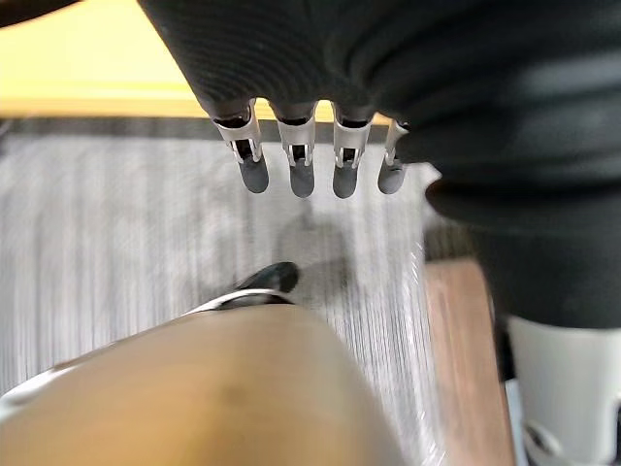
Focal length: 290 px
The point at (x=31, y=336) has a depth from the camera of 523 mm.
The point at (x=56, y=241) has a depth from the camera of 545 mm.
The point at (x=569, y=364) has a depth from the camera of 58 mm.
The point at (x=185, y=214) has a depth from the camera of 569 mm.
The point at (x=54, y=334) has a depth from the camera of 529 mm.
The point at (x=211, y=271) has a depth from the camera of 564 mm.
